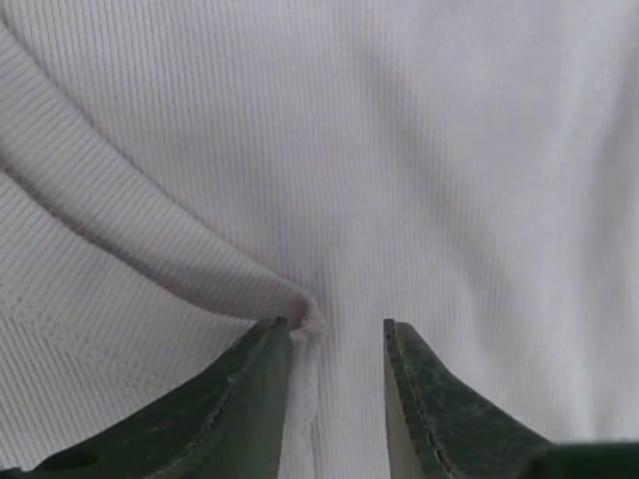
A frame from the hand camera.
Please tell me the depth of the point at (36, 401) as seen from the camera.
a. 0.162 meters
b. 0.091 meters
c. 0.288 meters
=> a.
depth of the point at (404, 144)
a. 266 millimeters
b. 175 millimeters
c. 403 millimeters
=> b.
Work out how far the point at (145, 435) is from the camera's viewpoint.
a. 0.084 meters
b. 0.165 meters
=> a.
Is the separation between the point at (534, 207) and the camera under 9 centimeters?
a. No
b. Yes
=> a.
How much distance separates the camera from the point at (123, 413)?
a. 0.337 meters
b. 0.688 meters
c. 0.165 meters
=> c.
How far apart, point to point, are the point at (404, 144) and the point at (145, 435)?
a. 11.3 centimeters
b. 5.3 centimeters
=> a.
